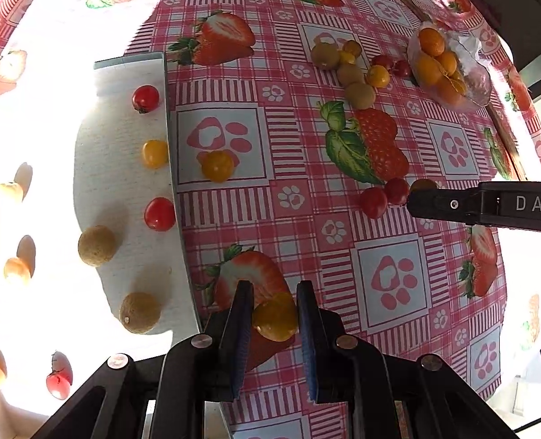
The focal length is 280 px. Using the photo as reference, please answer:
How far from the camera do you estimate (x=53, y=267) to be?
0.148 metres

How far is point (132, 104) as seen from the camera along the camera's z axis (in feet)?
0.577

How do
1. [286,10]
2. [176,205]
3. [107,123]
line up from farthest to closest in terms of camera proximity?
[286,10] → [107,123] → [176,205]

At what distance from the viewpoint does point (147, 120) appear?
0.186 m

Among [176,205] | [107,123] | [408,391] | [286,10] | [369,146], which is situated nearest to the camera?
[408,391]

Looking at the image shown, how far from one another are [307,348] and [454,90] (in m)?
0.284

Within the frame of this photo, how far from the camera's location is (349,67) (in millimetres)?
220

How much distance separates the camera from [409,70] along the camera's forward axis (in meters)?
0.250

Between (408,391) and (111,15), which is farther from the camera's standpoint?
(111,15)

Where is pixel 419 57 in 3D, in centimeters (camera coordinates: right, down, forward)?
(16.2, -17.7, 23.2)

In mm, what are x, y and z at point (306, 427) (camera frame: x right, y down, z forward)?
(27, 157, 165)

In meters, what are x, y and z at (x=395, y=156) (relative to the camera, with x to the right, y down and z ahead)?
(0.115, -0.058, 0.231)

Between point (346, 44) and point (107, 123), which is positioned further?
point (346, 44)

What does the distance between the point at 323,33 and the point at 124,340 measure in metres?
0.337

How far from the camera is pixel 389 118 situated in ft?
0.789

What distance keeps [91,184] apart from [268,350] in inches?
6.73

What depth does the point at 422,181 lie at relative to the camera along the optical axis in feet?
0.569

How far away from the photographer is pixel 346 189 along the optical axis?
212 mm

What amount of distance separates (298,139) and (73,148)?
180 millimetres

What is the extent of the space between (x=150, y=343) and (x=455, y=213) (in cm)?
20.5

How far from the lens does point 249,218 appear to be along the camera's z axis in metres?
0.191

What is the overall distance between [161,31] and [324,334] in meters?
0.286

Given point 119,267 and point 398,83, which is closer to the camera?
point 119,267
